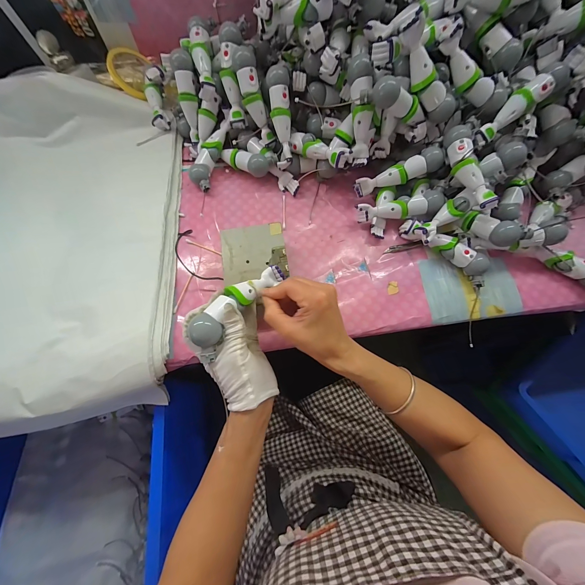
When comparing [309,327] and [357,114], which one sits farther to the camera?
[357,114]

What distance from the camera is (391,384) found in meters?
0.30

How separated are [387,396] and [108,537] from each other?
0.69m

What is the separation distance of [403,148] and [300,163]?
0.18 metres

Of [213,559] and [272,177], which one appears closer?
[213,559]

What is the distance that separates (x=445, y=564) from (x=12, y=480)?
34.60 inches

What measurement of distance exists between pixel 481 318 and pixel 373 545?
0.34 m

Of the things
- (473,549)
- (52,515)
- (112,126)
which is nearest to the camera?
(473,549)

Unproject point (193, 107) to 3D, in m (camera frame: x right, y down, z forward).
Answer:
(-0.177, -0.329, 0.468)

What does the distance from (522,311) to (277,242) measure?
15.49 inches

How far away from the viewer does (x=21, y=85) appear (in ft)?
1.56

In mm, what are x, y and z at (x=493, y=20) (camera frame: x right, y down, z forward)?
(282, -382, 368)

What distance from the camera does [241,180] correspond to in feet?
1.61

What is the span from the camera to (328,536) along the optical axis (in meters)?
0.24

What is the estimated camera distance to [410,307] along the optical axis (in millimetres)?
406

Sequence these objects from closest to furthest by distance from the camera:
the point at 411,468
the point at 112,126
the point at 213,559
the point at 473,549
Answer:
1. the point at 473,549
2. the point at 213,559
3. the point at 411,468
4. the point at 112,126

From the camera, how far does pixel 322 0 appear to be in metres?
0.36

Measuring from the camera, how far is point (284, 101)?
417mm

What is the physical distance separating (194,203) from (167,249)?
0.10 metres

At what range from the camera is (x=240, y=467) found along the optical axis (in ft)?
0.93

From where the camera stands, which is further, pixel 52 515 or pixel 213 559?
pixel 52 515

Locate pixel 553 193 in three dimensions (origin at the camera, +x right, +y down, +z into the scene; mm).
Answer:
(423, -160, 425)

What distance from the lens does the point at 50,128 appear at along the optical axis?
521 mm
